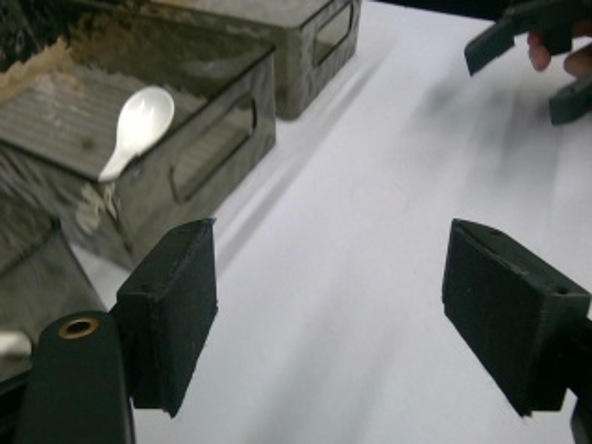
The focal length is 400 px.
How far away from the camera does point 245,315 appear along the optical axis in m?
0.216

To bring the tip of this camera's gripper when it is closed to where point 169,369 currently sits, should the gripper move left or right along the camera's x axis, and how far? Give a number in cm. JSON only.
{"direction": "left", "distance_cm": 3.3}

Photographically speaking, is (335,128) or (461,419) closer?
(461,419)

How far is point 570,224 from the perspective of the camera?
0.262m

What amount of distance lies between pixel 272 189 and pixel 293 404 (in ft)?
0.473

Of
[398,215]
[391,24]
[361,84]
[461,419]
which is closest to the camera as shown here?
[461,419]

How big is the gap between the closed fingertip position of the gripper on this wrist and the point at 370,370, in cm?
11.0

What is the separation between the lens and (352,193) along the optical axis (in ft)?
0.917

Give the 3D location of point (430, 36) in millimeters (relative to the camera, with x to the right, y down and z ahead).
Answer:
(149, -206, 443)

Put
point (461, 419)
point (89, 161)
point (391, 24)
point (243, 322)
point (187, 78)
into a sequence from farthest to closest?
point (391, 24)
point (187, 78)
point (89, 161)
point (243, 322)
point (461, 419)

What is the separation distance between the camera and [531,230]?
0.849 ft

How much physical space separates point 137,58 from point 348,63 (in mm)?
197

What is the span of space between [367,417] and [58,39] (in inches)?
16.08

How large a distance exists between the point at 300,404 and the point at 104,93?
321 mm

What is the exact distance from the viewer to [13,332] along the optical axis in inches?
6.02

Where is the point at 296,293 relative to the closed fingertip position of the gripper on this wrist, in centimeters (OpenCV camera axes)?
(-0.9, 3.2, 11.3)

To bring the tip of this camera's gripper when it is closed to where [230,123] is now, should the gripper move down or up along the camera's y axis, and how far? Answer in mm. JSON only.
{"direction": "up", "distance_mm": 71}

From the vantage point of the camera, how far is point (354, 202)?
0.899 feet

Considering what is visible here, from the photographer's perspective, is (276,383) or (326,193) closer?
(276,383)

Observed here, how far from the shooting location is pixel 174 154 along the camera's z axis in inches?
7.97

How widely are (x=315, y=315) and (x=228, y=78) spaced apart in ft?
0.616

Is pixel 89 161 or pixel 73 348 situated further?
pixel 89 161

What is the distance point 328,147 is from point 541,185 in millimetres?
157

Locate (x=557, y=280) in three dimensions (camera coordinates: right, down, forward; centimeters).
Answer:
(4.5, 1.0, 6.9)

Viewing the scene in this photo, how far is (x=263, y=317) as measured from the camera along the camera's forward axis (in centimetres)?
21.6

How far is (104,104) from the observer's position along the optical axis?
35.2cm

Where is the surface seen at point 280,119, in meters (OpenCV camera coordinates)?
(-0.013, -0.086, 0.337)
